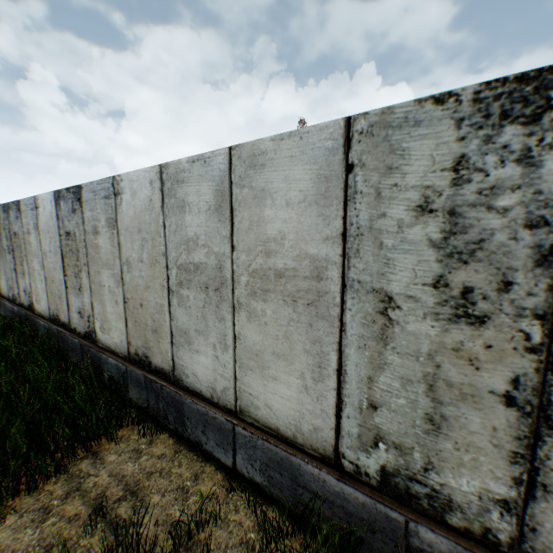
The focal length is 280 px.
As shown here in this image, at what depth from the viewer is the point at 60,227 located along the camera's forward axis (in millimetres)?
5617

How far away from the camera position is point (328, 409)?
2.46 meters

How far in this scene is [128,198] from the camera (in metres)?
3.97

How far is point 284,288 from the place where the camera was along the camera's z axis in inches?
101

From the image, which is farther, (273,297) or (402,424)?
(273,297)

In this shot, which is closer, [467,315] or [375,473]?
[467,315]

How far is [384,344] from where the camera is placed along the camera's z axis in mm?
2102

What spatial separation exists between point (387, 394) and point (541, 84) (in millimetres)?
2112

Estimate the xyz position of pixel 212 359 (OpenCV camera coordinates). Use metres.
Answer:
(-0.77, 0.99, 3.32)

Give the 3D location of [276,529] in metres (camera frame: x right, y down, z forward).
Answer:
(0.00, 2.37, 2.59)

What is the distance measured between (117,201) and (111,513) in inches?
154

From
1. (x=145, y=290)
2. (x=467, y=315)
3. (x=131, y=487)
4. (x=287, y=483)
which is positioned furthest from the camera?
(x=145, y=290)

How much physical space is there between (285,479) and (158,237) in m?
3.18

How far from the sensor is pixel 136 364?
175 inches

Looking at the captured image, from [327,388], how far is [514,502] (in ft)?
4.38

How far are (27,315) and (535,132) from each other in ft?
34.8

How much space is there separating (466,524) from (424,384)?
3.24ft

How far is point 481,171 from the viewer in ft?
5.40

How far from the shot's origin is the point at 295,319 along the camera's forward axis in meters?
2.55

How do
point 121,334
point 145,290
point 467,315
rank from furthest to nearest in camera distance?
point 121,334, point 145,290, point 467,315

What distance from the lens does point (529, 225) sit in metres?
1.55

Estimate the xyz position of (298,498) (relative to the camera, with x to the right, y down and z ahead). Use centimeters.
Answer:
(22, 221, 274)
